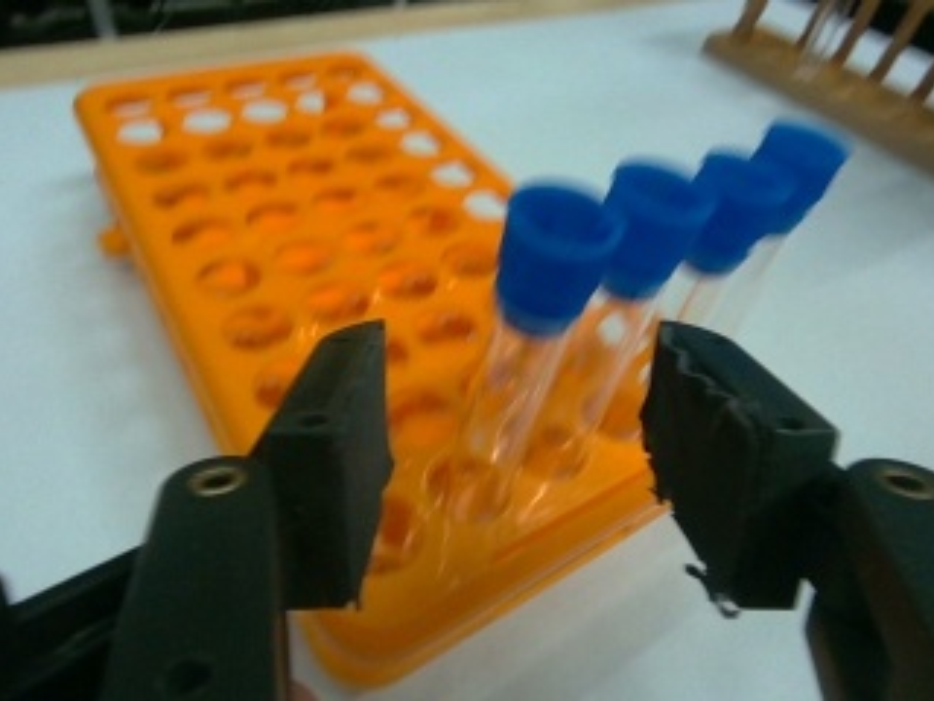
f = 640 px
Pushing it toward the image centre, which direction does the test tube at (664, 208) go: right or left? Answer: Left.
Suppose you stand behind the camera facing the same way. Which shoulder, left or right, is the test tube closer to? Answer: Right.
